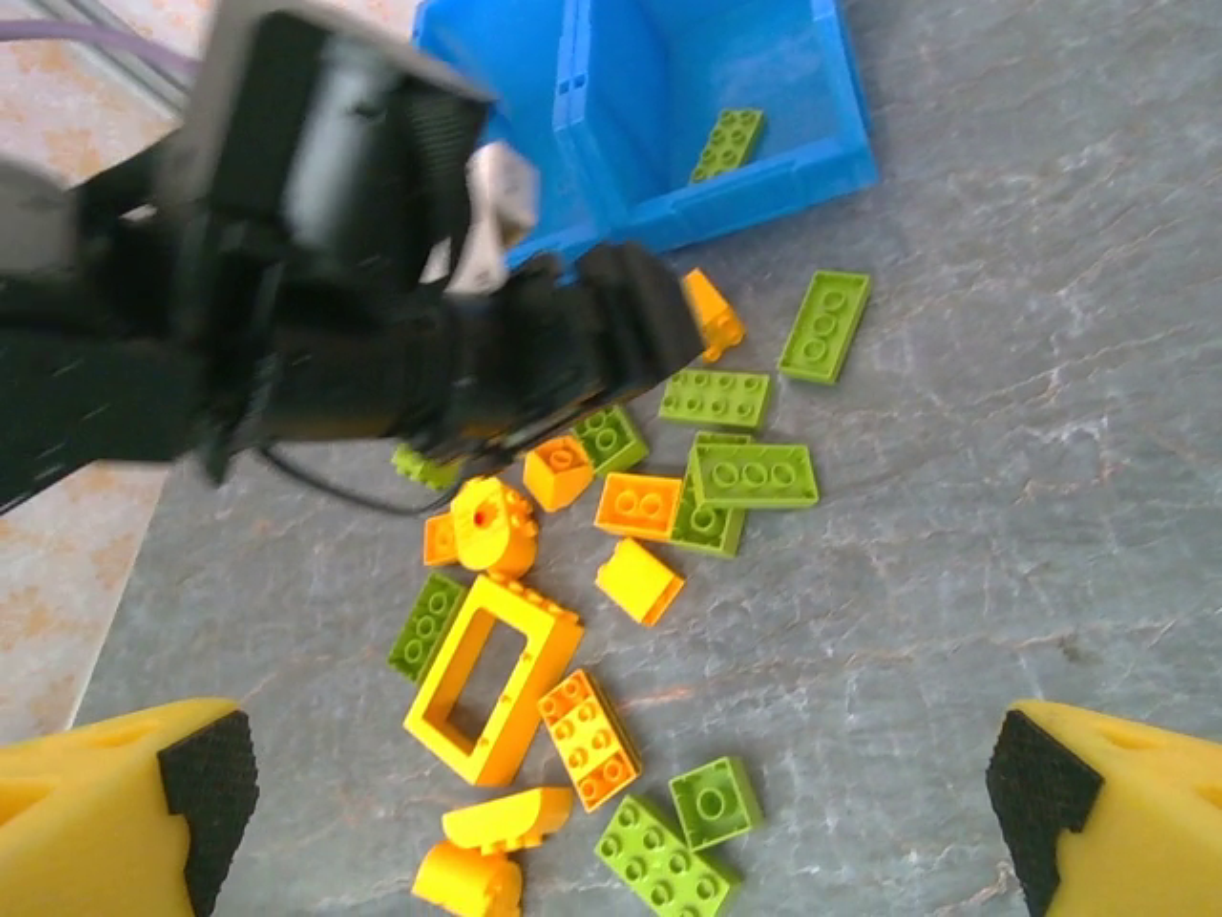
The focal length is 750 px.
If the arm adds an item to the left end of the row formed by the studded green brick at <434, 610> and the orange lego at <638, 507>, which one does it go next to, the orange lego at <638, 507> or the studded green brick at <434, 610>?
the studded green brick
To reach the studded green brick at <434, 610> starting at the orange lego at <638, 507>, which would be the wrong way to move in the image, left or right?
right
